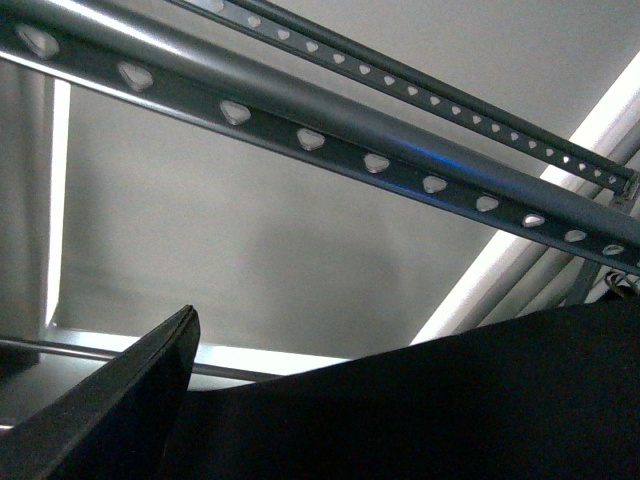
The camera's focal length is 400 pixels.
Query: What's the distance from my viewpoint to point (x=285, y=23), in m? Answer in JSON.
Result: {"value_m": 0.678}
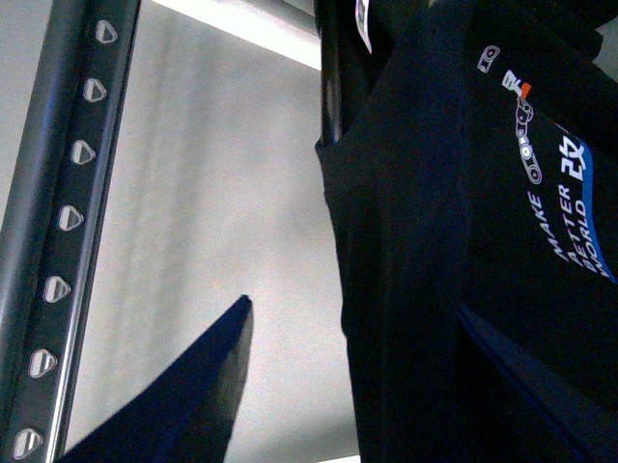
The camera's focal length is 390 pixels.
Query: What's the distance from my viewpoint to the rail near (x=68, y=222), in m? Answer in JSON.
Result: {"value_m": 0.293}
